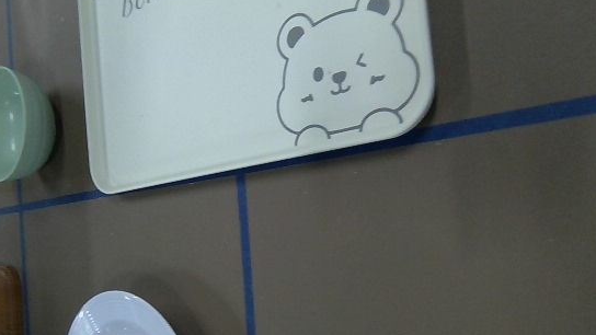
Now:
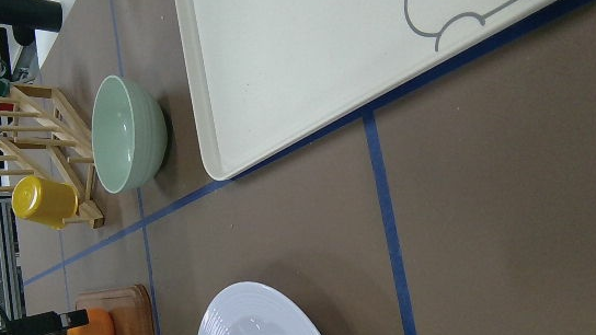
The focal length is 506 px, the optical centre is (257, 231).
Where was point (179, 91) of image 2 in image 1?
[72, 95]
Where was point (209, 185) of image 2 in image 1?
[95, 192]
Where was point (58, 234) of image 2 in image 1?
out of view
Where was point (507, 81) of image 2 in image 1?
[340, 184]
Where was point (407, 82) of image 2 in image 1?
[272, 160]
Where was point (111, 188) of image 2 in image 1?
out of view
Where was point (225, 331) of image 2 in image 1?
[96, 329]
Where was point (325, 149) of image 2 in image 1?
[204, 192]
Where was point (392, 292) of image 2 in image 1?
[242, 318]
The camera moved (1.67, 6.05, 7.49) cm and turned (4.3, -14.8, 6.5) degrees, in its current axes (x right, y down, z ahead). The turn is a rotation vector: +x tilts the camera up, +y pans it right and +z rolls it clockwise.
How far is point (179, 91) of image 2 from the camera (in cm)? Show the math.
Match in image 1: (72, 95)
Lens distortion: small
Corrected for the turn = (72, 95) rotated by (-4.3, 14.8, -6.5) degrees = (201, 155)
Shift in y = 155 - 91 = 64 px
Pixels from centre = 155 - 231 = -76 px
Depth = (focal length * move down - pixels from centre * move ahead) / shift = (506 * 6.05 - (-76) * 7.49) / 64 = (3061.3 - (-569.24)) / 64 = 3630.54 / 64 = 56.7 cm
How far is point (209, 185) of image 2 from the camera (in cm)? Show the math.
Match in image 1: (95, 192)
Lens distortion: small
Corrected for the turn = (95, 192) rotated by (-4.3, 14.8, -6.5) degrees = (230, 242)
Shift in y = 242 - 185 = 57 px
Pixels from centre = 242 - 231 = 11 px
Depth = (focal length * move down - pixels from centre * move ahead) / shift = (506 * 6.05 - 11 * 7.49) / 57 = (3061.3 - 82.39) / 57 = 2978.91 / 57 = 52.3 cm
